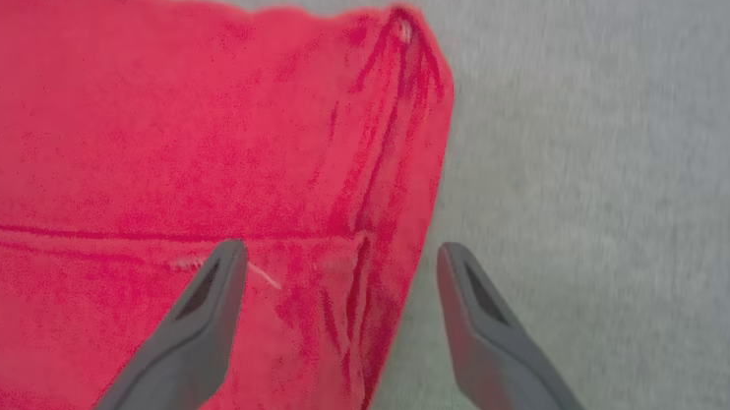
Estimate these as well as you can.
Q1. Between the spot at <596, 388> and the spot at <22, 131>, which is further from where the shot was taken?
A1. the spot at <22, 131>

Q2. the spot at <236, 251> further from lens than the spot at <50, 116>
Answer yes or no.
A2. no

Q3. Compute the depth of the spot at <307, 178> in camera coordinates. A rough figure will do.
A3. around 7 inches

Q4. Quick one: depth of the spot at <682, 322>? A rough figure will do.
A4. around 7 inches

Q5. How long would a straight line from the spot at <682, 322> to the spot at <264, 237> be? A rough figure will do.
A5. around 6 inches

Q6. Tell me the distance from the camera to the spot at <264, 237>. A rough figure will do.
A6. around 7 inches

